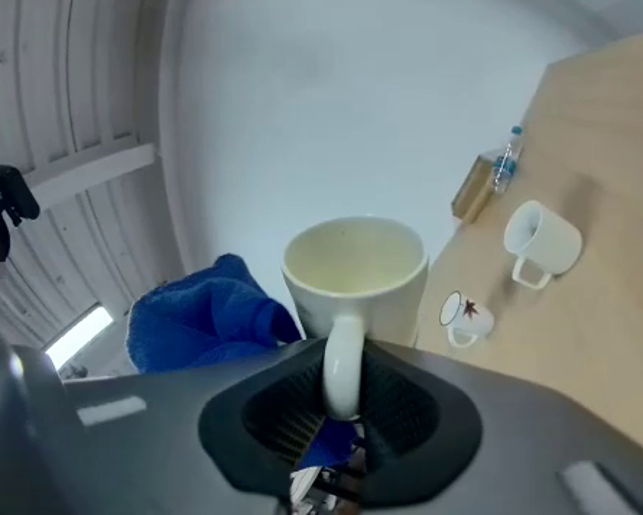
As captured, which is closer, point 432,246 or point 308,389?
point 308,389

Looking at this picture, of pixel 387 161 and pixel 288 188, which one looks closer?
pixel 387 161

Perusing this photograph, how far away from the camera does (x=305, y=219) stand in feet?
3.801

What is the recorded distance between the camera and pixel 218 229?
1562 mm

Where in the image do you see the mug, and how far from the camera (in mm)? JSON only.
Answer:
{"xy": [357, 277], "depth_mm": 136}

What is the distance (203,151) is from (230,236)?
1.998ft

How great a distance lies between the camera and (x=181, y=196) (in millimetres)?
1574

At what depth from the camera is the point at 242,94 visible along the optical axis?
905 millimetres

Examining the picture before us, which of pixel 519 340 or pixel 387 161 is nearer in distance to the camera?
pixel 519 340

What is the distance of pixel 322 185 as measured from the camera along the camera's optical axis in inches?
39.34

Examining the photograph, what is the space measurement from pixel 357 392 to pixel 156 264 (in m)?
2.533

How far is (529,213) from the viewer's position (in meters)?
0.240

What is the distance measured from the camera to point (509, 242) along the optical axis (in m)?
0.271

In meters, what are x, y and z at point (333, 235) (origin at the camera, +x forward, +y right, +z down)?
(0.130, 0.007, -0.013)

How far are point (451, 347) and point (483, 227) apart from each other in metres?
0.382

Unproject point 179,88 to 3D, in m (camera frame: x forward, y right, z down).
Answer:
(1.027, -0.922, -1.006)

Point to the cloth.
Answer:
(200, 314)

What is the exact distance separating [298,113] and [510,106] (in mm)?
848

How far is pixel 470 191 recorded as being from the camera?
628 millimetres
